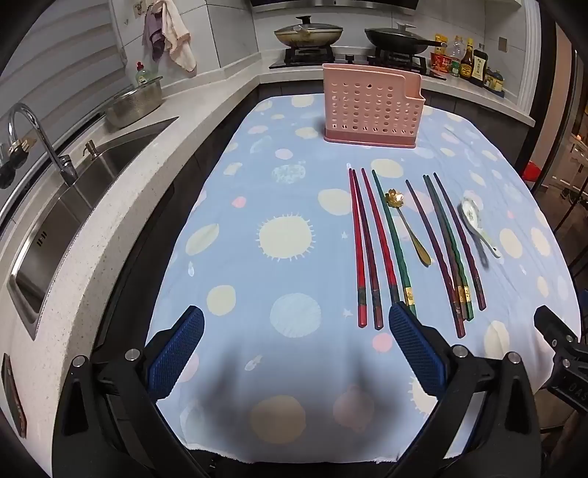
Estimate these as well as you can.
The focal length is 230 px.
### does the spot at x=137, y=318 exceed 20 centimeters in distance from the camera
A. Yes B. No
A

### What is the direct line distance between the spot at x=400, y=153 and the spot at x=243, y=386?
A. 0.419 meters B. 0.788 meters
A

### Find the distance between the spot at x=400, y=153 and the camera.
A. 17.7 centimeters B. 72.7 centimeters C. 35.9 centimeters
C

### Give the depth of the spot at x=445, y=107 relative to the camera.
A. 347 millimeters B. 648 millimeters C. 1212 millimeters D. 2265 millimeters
B

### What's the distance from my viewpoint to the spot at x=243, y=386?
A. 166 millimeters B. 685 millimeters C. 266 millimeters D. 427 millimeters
A

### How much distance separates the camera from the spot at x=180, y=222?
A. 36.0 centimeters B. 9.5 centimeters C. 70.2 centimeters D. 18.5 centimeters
A

